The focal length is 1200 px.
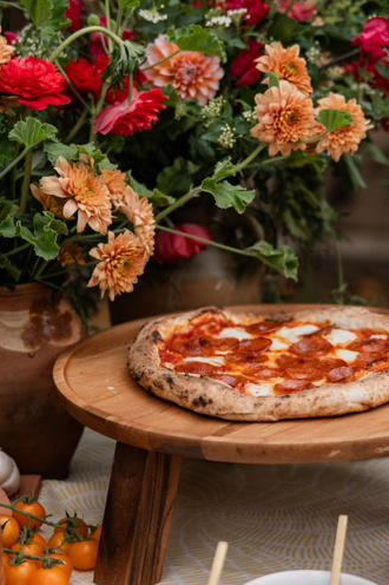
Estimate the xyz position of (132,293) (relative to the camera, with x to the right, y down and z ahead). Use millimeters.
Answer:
(-106, 1, 2051)

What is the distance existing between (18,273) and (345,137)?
0.52 m

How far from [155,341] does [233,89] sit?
0.47m

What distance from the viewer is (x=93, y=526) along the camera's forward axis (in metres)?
1.75

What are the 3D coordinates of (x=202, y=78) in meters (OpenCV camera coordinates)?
(0.01, -0.32, 1.77)

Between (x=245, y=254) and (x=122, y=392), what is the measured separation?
379 mm

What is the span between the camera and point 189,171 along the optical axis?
1.89 metres

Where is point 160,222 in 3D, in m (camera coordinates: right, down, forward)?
(-0.05, -0.11, 1.93)

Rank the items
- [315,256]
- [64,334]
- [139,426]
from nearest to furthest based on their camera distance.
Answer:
[139,426], [64,334], [315,256]

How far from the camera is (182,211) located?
6.49ft

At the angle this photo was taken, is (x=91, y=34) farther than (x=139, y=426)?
Yes

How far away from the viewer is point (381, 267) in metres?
6.40

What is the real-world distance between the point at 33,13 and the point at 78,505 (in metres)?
0.75

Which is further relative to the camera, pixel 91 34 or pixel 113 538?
pixel 91 34

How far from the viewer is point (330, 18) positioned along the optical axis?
203 centimetres

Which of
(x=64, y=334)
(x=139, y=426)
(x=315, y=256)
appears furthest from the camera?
(x=315, y=256)

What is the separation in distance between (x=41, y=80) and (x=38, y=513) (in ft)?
2.05

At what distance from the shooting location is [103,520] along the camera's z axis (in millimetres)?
1641

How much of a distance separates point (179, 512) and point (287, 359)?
32 centimetres

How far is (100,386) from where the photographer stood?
5.49ft

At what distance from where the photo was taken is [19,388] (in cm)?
179

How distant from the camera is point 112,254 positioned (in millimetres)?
1661
